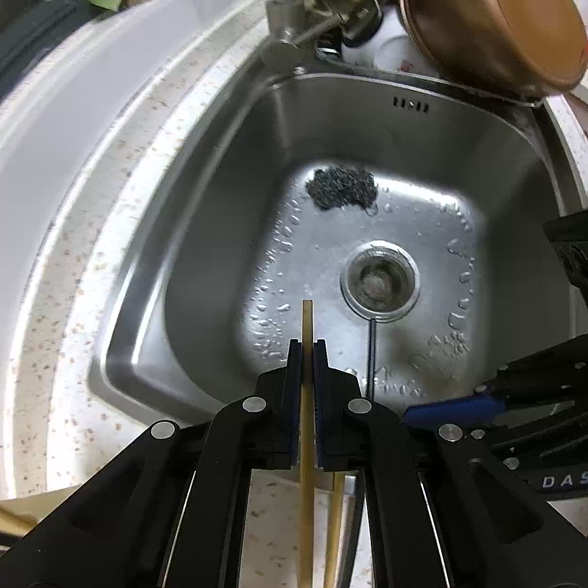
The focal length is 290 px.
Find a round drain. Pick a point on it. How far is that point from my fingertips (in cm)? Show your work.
Where the fingertips would meet: at (303, 358), depth: about 13.1 cm
Round drain: at (380, 275), depth: about 40.8 cm
Forward = object depth - fingertip depth = 40.8 - 13.1 = 27.7 cm
Right of the fingertips: about 11.2 cm
Down from the fingertips: about -4.5 cm
Total distance = sqrt(forward^2 + right^2 + down^2) = sqrt(27.7^2 + 11.2^2 + (-4.5)^2) = 30.2 cm
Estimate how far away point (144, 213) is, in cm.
20.6
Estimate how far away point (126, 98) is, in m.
0.201
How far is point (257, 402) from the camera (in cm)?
7.8
